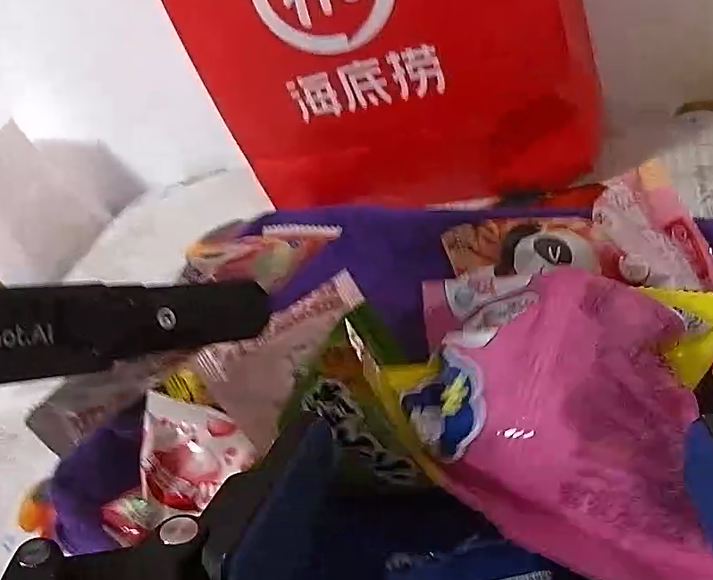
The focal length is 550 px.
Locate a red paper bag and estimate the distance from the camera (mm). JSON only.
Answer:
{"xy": [364, 7], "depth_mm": 247}

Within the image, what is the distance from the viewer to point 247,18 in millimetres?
275

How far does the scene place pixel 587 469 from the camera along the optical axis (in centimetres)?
10.8

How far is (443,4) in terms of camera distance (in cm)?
23.2

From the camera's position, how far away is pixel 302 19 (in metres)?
0.264

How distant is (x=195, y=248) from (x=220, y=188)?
9.6 centimetres

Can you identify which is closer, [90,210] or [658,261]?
[658,261]

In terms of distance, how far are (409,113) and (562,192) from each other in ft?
0.322

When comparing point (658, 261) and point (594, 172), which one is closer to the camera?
point (658, 261)

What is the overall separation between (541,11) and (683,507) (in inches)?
8.48

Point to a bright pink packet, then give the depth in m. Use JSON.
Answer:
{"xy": [570, 425], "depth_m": 0.113}

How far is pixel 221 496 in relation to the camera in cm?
8.8

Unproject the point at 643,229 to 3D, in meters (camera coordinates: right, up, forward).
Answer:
(0.100, 0.022, 0.174)

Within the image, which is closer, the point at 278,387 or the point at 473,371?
the point at 473,371

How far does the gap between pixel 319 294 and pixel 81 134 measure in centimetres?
51.4

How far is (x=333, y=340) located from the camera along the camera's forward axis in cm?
16.9

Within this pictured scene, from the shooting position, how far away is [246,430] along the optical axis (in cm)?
20.3

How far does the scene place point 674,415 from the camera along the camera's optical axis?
0.399 feet

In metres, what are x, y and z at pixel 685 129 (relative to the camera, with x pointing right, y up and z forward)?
(0.204, 0.104, 0.291)
